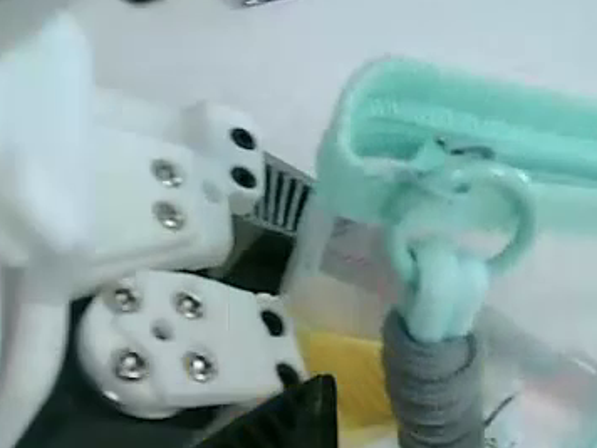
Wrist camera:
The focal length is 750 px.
how far away is the spot at pixel <430, 15> from the camera in this shot
Reply in plain English.

I'd say 47.2cm.

how far away is the spot at pixel <166, 430> from the camera in this shot
Reply in plain English.

I'd say 12.8cm.

how far away is the spot at pixel <42, 413> from the camera in this shot
Reply in plain English.

I'd say 11.9cm.

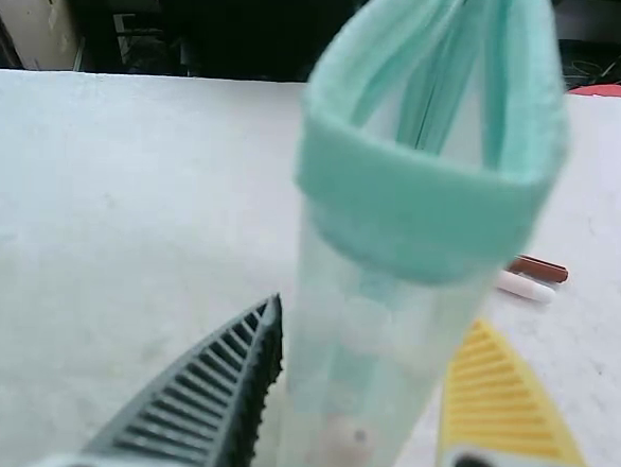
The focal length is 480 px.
how far away is the spot at pixel <575, 115> from the camera in this shot
Reply in plain English.

I'd say 46.0cm.

how far away is the spot at pixel <182, 368> from the camera in this shot
Reply in plain English.

I'd say 10.1cm.

how far away is the spot at pixel <179, 405> from the camera in this shot
Reply in plain English.

I'd say 9.2cm.

